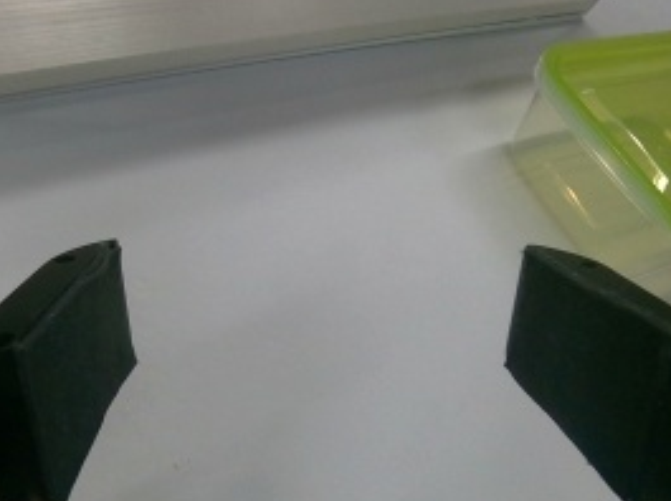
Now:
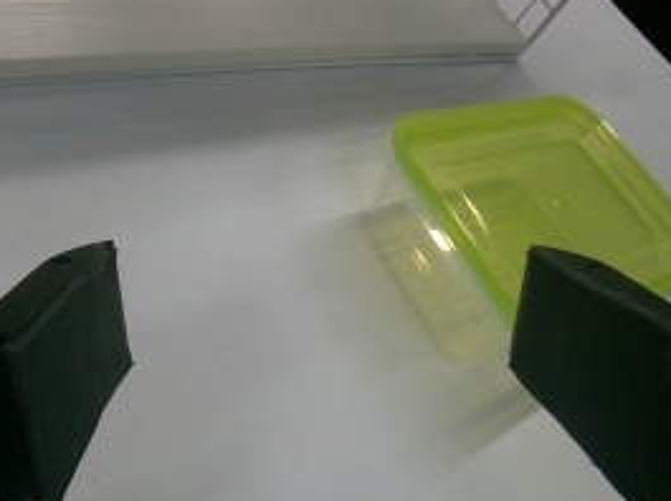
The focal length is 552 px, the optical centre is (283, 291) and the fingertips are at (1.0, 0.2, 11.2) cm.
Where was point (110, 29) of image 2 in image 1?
[161, 27]
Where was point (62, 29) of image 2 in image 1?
[117, 31]
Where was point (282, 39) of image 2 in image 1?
[331, 20]
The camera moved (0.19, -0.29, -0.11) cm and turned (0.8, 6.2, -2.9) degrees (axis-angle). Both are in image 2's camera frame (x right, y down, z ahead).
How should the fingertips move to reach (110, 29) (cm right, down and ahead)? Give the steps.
Match in image 1: (161, 27)
Lens distortion: small
With the camera's turn undone = (161, 27) rotated by (-0.8, -6.2, 2.9) degrees = (111, 21)
Parallax in y = 21 - 29 = -8 px, too small to triangulate
Estimated depth: about 23.7 cm
Right of the camera: about -7.5 cm
Down from the camera: about -11.4 cm
From the fingertips = (right, down, depth) - fingertips = (-7.5, -11.4, 23.7) - (1.0, 0.2, 11.2) = (-8.5, -11.6, 12.5) cm
Would closing now pinch that exact spot? no
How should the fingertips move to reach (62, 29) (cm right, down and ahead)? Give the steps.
Match in image 1: (117, 31)
Lens distortion: small
With the camera's turn undone = (117, 31) rotated by (-0.8, -6.2, 2.9) degrees = (65, 21)
Parallax in y = 21 - 29 = -8 px, too small to triangulate
Estimated depth: about 22.6 cm
Right of the camera: about -9.2 cm
Down from the camera: about -10.9 cm
From the fingertips = (right, down, depth) - fingertips = (-9.2, -10.9, 22.6) - (1.0, 0.2, 11.2) = (-10.2, -11.1, 11.4) cm
Would closing now pinch that exact spot? no
